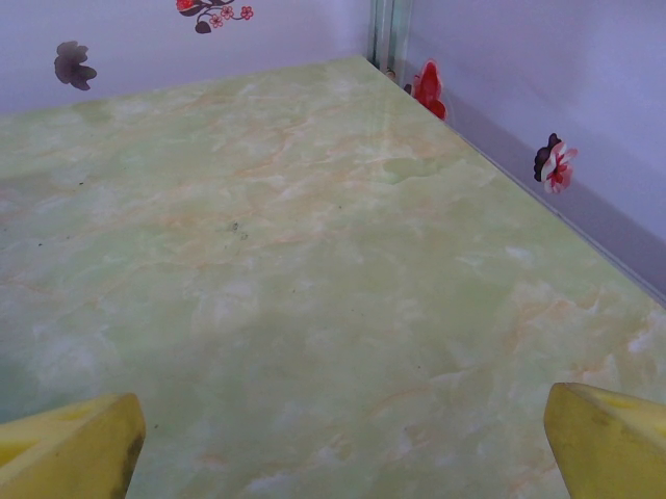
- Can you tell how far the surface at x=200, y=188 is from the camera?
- Approximately 27.2 centimeters.
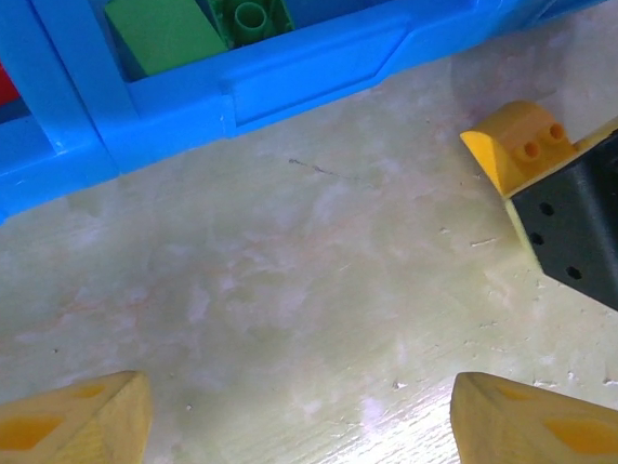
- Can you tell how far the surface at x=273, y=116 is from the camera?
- Approximately 16.5 centimeters.
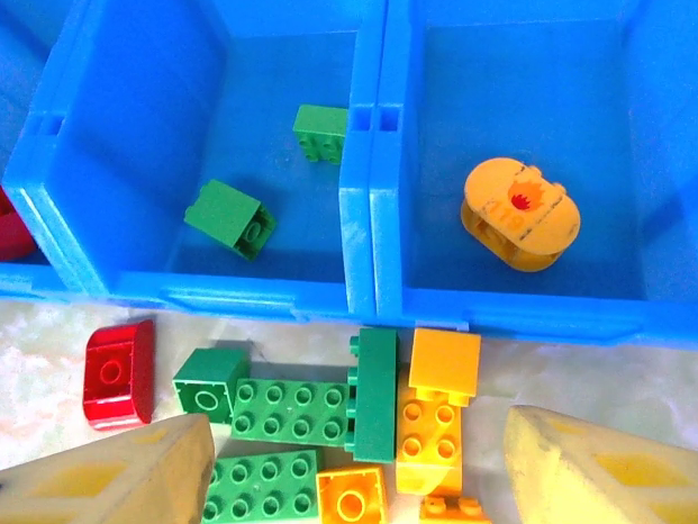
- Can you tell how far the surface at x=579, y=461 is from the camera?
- Approximately 6.6 centimeters.
